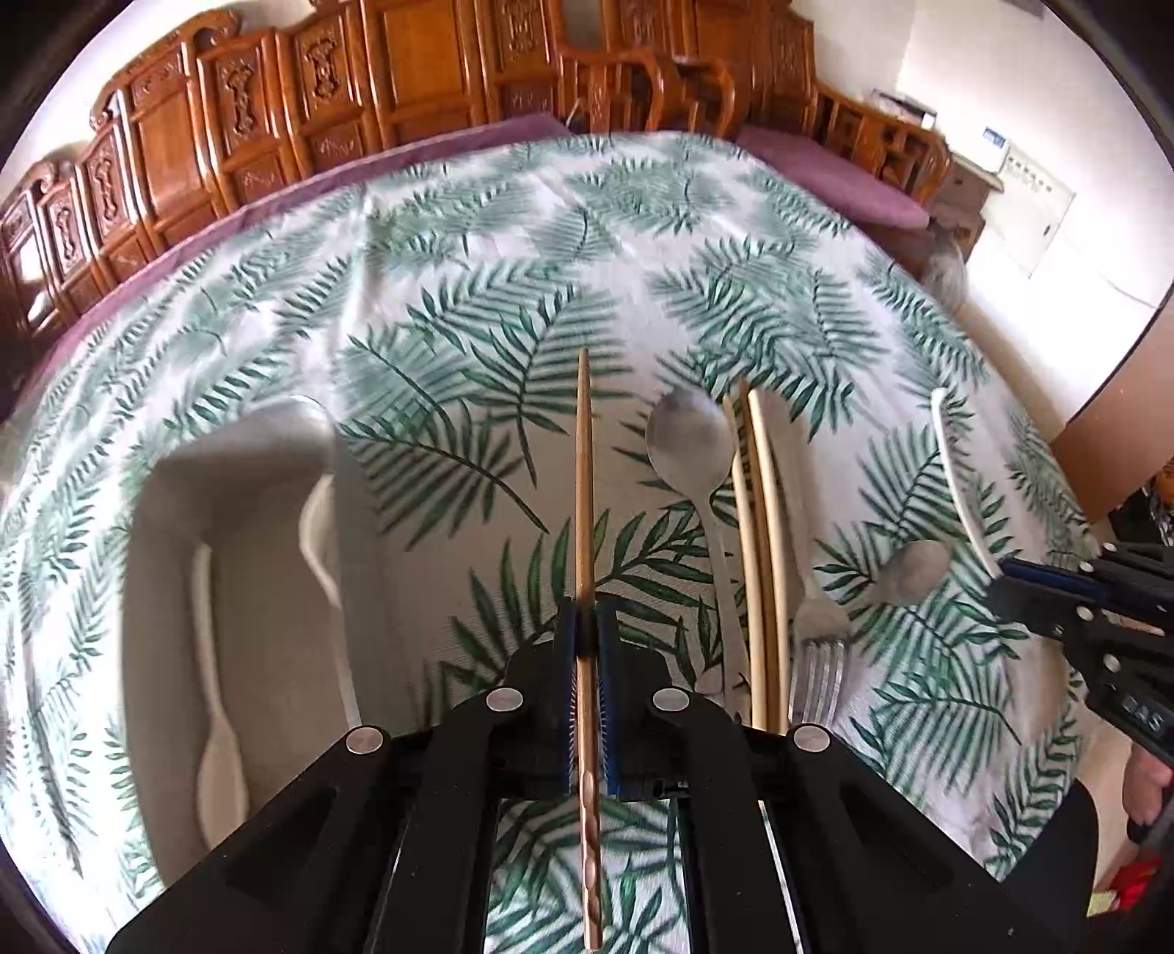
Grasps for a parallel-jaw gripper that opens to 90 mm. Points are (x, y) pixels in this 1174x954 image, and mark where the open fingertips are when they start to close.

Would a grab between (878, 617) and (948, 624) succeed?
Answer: No

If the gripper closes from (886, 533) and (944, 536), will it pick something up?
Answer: No

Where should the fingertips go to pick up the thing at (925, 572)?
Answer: [[874, 578], [944, 583]]

